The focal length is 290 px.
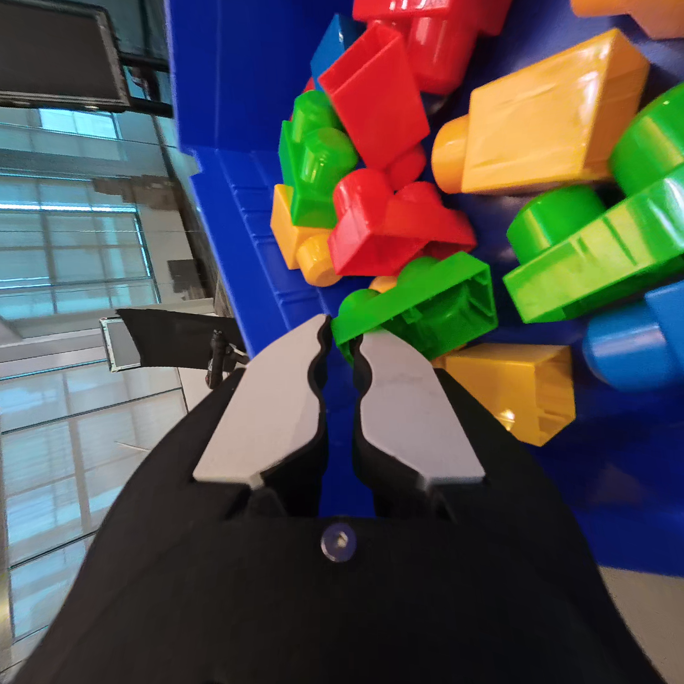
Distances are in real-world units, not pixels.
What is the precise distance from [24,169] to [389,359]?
7.51 metres

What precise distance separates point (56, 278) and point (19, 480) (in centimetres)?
284.5

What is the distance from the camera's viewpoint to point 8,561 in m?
3.13

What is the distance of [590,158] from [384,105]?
0.08 meters

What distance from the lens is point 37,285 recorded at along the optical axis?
424.1 cm

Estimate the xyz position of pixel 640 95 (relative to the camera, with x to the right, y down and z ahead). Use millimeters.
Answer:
(88, -73, 84)

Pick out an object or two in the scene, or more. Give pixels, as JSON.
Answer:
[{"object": "hollow green block", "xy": [418, 307]}]

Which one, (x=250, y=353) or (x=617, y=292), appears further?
(x=250, y=353)

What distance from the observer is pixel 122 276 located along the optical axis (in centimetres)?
482.4

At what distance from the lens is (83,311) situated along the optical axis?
163.25 inches

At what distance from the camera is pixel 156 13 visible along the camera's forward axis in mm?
4059

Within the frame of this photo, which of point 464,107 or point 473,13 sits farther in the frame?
point 464,107

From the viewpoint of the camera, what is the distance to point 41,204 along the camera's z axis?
472.5 centimetres

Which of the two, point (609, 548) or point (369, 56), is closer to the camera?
point (609, 548)

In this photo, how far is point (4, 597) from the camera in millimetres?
2977

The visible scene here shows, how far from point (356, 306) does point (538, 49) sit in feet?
0.38

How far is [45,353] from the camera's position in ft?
13.07

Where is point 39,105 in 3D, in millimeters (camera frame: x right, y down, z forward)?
(-757, -591, 717)
